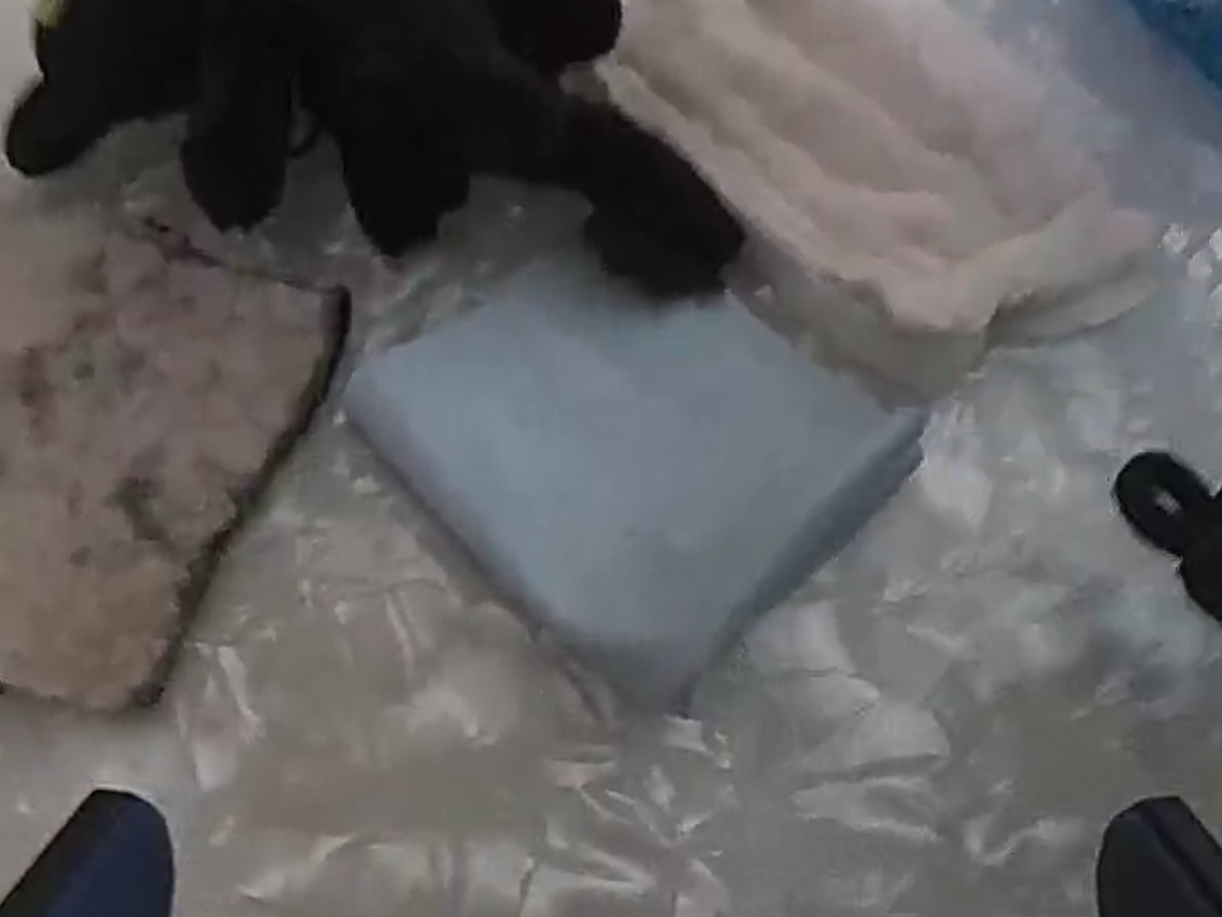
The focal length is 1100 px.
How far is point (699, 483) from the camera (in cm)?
18.5
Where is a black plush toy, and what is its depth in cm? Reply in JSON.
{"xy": [359, 45], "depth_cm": 18.0}
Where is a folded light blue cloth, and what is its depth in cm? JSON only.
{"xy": [633, 460], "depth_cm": 18.8}
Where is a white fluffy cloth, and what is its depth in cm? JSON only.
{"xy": [878, 140], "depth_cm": 20.8}
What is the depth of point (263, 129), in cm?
18.6
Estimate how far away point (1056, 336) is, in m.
0.21
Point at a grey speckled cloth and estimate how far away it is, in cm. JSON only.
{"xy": [86, 479], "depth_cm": 17.6}
